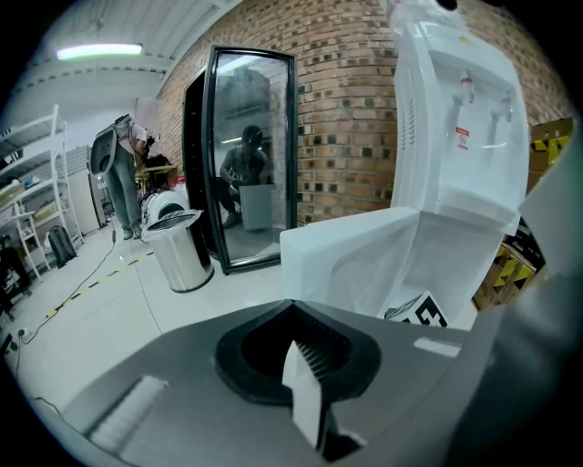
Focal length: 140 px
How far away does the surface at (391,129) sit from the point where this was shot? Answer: Estimated at 42.7 centimeters.
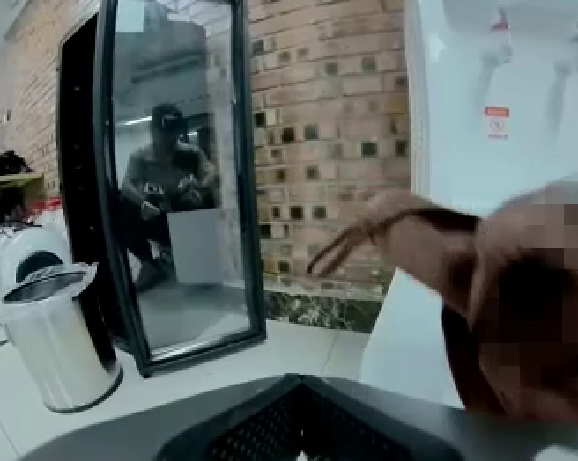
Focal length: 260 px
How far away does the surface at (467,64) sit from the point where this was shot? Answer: Estimated at 27.6 centimeters.
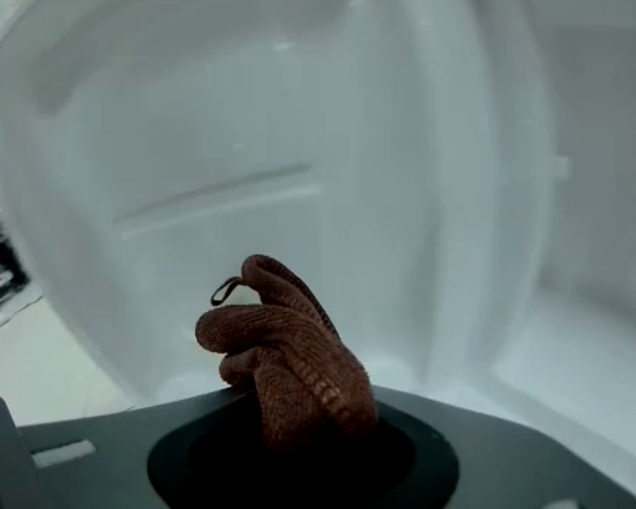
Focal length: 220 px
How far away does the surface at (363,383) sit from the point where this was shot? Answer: Estimated at 7.2 centimeters.
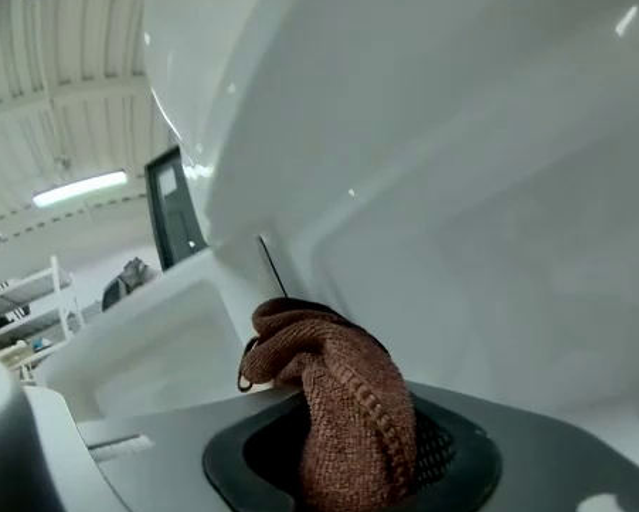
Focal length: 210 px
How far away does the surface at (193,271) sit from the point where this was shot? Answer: Estimated at 12.8 centimeters.
